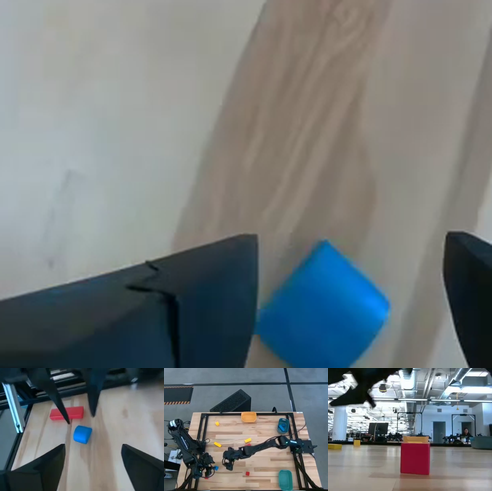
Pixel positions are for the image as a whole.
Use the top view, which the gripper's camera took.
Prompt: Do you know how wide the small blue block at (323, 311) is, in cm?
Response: 3.7 cm

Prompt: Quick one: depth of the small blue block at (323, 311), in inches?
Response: 6.2 in

